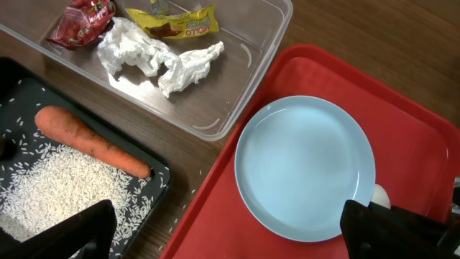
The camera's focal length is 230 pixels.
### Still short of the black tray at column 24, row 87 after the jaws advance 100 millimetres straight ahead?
yes

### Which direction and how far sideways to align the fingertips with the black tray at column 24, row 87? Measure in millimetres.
280 millimetres to the left to line up with the black tray at column 24, row 87.

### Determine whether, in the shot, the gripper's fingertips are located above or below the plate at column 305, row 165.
In the shot, the gripper's fingertips are below the plate at column 305, row 165.

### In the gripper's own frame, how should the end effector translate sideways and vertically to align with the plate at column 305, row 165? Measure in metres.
To line the gripper up with the plate at column 305, row 165 in its own frame, it should move 0.103 metres to the right and 0.110 metres down.

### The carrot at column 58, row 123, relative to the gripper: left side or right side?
left

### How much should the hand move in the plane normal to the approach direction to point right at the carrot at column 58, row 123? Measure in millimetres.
The alignment correction needed for the carrot at column 58, row 123 in the gripper frame is 204 millimetres to the left and 41 millimetres down.

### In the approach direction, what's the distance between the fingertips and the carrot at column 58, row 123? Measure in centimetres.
Still 17.9 centimetres.

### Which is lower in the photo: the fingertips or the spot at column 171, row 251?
In the photo, the spot at column 171, row 251 appears lower than the fingertips.

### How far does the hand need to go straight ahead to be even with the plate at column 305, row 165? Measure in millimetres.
It's 194 millimetres.

